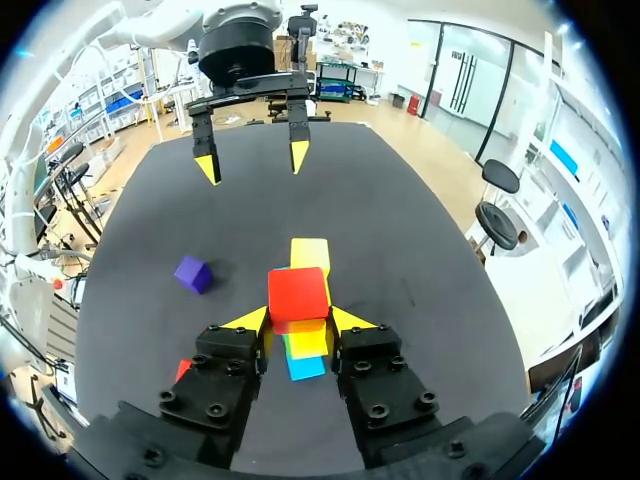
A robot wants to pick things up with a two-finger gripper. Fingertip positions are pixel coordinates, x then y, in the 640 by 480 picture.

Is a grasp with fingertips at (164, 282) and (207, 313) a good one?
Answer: No

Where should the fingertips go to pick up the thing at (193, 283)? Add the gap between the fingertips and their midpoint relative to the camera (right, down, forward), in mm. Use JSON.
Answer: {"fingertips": [[187, 301], [206, 259]], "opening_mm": 62, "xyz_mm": [-133, 57, 228]}

